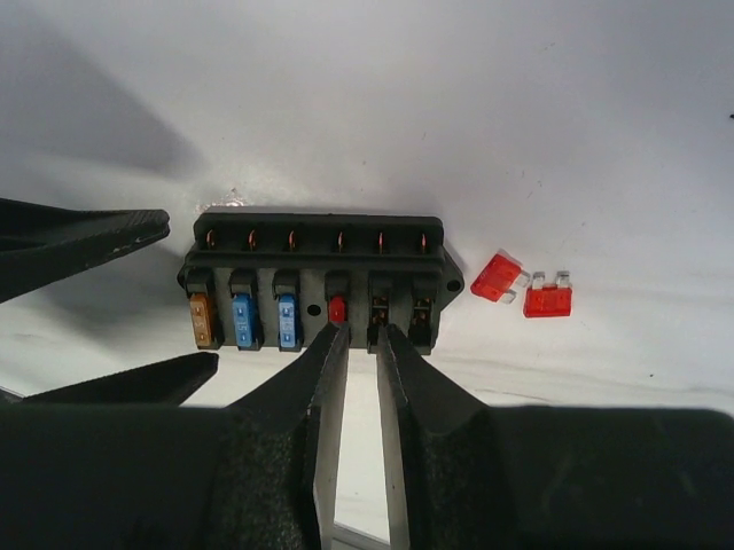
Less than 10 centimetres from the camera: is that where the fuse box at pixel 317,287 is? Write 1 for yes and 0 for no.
0
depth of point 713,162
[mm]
About 160 millimetres from the camera.
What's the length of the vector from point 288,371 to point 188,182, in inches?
Best guess: 4 inches.
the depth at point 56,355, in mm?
The depth is 217 millimetres.
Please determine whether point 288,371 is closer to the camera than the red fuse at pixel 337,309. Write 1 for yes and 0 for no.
1
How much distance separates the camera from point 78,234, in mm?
The camera is 136 millimetres from point 78,234.
